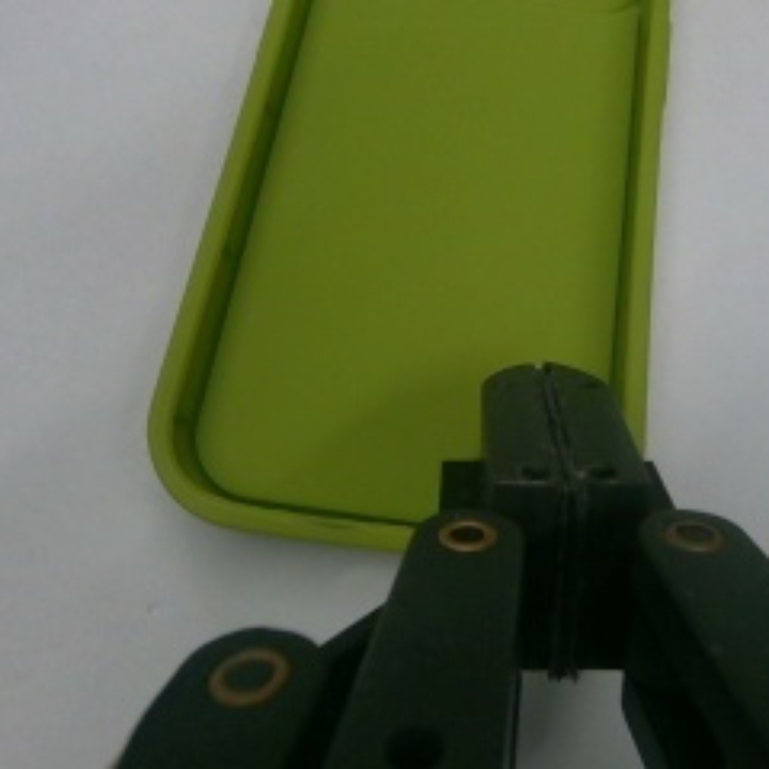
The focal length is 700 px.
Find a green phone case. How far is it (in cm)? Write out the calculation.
Location: (424, 257)
Opposite edges: (201, 252), (648, 282)
Apparent size = sqrt((648 - 201)^2 + (282 - 252)^2) = 448 px
True size ≈ 7.7 cm
Distance from the camera = focal length * true size / apparent size = 700 * 7.7 / 448 = 12.0 cm
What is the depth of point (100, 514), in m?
0.112
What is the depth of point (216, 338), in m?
0.114
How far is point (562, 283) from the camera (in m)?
0.120
